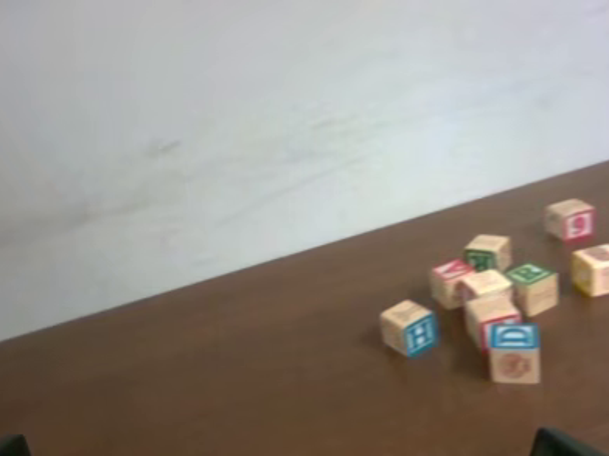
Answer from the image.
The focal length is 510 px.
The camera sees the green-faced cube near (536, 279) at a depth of 40.3 cm.
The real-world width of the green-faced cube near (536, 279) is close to 3.4 cm.
